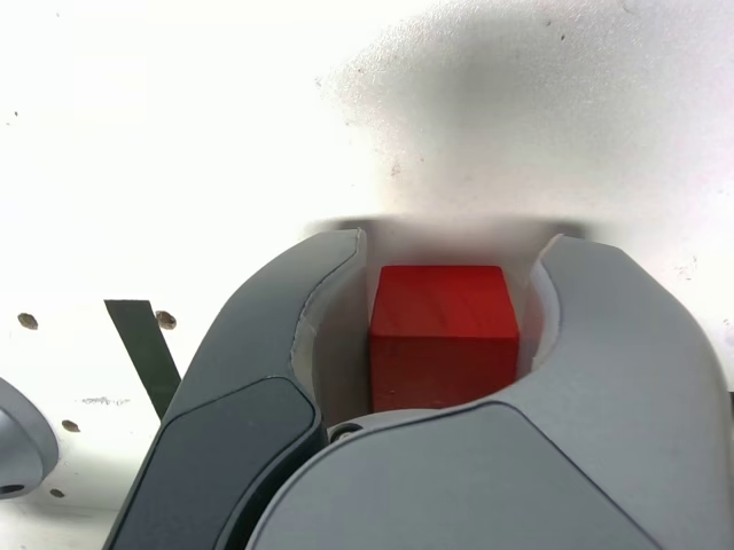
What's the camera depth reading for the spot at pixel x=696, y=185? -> 5.0 inches.
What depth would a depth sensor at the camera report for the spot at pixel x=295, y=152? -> 5.4 inches.
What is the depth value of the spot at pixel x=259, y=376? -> 3.0 inches.
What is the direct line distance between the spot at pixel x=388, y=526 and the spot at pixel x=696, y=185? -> 5.2 inches.
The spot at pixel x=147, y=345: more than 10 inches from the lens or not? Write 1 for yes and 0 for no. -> 0
